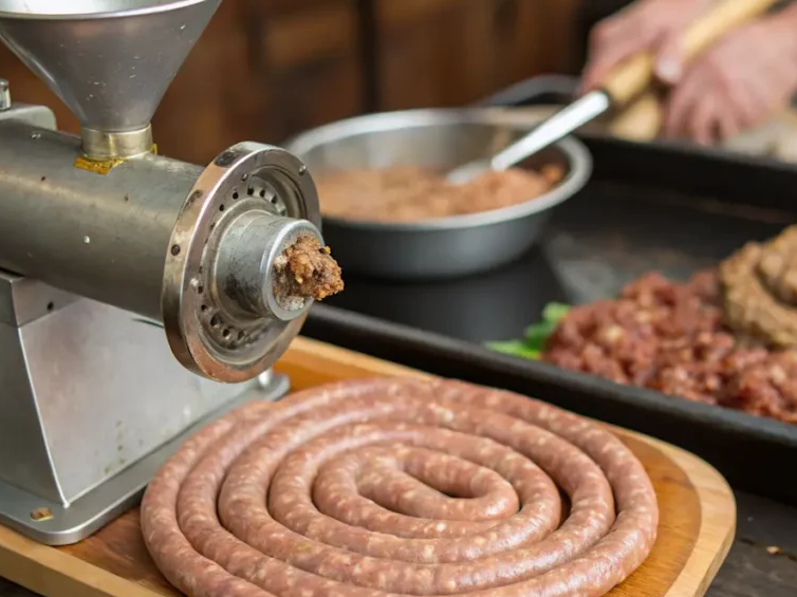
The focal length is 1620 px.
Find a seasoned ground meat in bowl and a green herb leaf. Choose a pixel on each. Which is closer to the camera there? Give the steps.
Seasoned ground meat in bowl: at (419, 166), depth ≈ 118.2 cm
Green herb leaf: at (534, 334), depth ≈ 100.1 cm
Depths: 100.1 < 118.2
Closer: green herb leaf
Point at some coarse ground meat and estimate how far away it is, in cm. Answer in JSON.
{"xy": [761, 376], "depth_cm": 90.2}
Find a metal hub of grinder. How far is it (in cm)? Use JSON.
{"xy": [238, 262], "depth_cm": 73.4}
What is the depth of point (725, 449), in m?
0.85
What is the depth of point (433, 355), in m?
0.91
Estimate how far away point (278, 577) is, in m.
0.74
